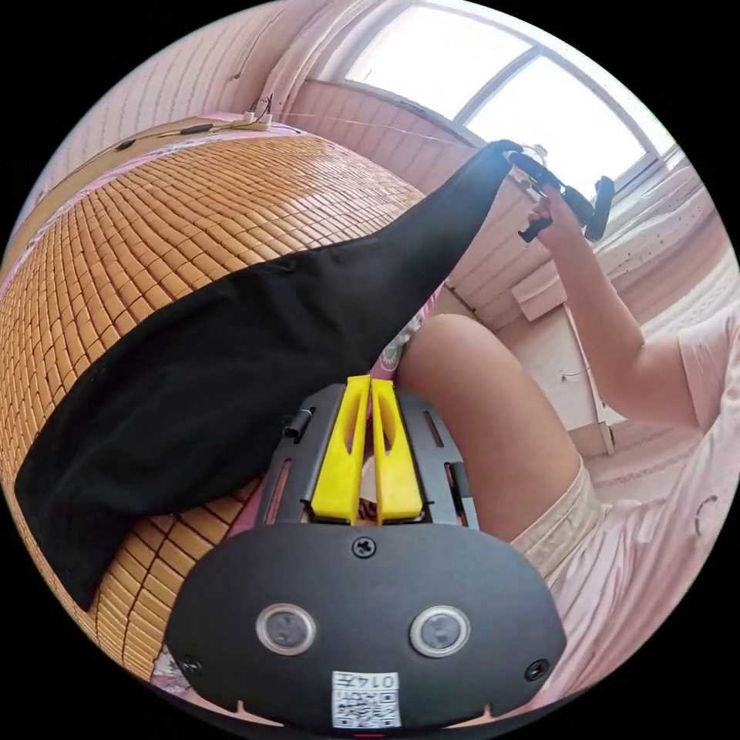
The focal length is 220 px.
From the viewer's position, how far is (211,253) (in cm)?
21.5

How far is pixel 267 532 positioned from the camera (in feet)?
0.152

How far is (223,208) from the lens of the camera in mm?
252

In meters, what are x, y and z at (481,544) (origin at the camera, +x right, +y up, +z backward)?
(0.029, -0.045, -0.044)

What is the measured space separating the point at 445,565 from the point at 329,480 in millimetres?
45

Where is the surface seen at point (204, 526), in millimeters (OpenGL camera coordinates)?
(-139, -123, -120)

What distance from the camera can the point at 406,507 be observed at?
61 millimetres

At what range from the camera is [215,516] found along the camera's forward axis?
12.9 cm

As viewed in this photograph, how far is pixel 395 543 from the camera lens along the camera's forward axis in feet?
0.151

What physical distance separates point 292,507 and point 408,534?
0.119 feet

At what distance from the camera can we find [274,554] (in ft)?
0.135

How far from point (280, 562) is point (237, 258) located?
32.1 cm

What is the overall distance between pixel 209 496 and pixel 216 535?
0.112 feet

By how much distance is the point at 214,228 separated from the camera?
0.230 m

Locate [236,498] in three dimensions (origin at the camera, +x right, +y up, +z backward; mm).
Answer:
(-115, -101, -144)

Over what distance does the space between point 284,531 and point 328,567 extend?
16 millimetres

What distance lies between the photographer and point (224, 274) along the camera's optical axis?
214 millimetres
